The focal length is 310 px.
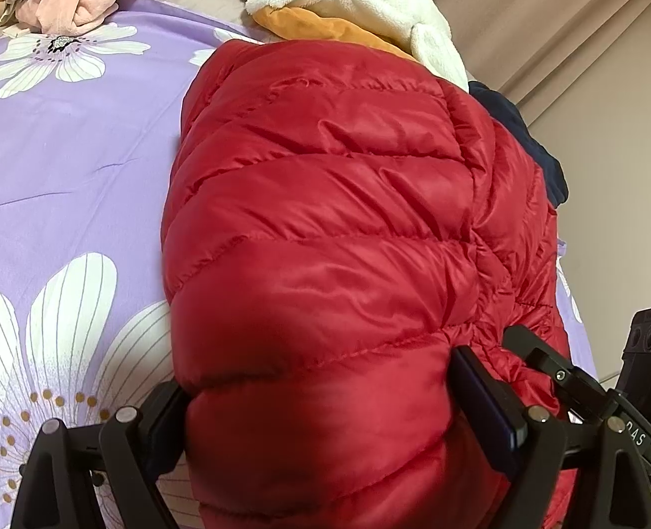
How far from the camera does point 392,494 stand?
67mm

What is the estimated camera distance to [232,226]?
86 millimetres

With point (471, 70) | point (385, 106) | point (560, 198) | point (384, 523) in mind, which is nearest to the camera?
point (384, 523)

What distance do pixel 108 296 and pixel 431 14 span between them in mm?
634

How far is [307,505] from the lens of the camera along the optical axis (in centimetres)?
6.4

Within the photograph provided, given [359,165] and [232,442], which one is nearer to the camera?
[232,442]

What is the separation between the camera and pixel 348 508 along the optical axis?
0.06 meters

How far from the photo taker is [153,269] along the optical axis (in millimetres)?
168

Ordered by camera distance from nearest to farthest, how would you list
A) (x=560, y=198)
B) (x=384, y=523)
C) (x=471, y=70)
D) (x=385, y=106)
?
(x=384, y=523) → (x=385, y=106) → (x=560, y=198) → (x=471, y=70)

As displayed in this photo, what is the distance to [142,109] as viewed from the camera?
226 millimetres

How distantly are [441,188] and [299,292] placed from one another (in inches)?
2.56

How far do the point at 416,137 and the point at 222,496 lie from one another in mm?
143

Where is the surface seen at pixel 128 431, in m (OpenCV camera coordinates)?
(-0.054, 0.045, 0.062)

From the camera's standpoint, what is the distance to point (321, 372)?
0.245ft

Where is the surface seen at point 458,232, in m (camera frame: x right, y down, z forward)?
(0.050, -0.012, 0.107)

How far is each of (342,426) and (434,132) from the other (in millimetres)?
112

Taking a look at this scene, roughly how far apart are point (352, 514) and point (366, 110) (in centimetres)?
13.3

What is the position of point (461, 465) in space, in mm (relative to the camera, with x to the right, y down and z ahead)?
(44, 66, 78)

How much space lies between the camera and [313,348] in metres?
0.07

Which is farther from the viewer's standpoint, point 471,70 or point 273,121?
point 471,70

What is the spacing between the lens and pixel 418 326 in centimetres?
9.3

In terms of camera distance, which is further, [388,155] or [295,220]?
[388,155]
